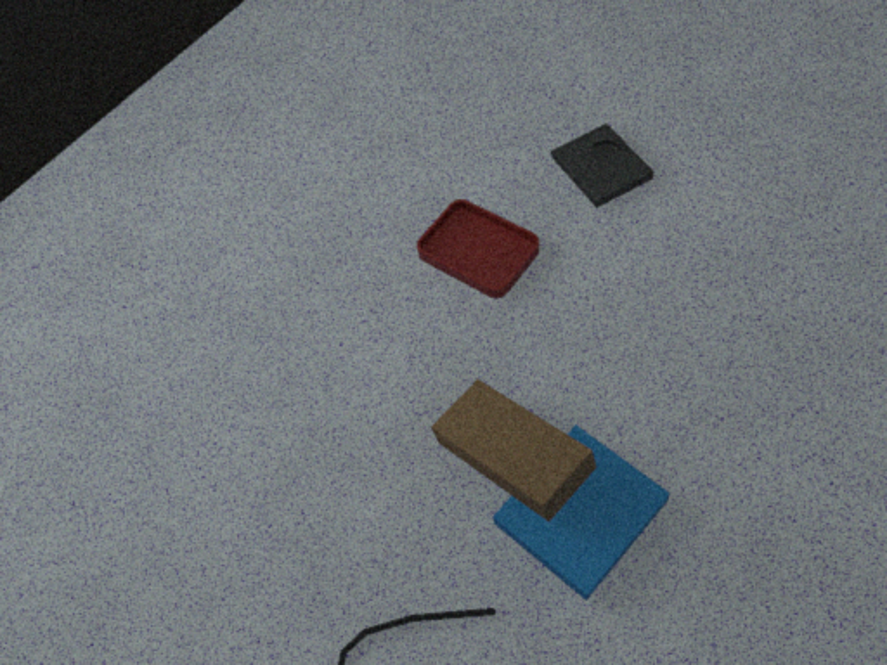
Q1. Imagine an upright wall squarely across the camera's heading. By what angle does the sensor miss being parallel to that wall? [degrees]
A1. About 58°

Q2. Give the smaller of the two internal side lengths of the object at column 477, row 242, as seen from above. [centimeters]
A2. About 5 centimeters

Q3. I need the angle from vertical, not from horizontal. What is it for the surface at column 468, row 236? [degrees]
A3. About 90°

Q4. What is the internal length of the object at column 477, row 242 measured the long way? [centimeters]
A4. About 7 centimeters

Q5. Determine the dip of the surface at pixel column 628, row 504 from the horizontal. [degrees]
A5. About 0°

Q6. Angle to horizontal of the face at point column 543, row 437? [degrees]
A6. About 12°

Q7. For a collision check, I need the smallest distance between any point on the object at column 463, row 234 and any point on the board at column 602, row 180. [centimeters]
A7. About 5 centimeters

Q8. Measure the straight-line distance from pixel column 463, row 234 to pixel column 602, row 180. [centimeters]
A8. About 11 centimeters

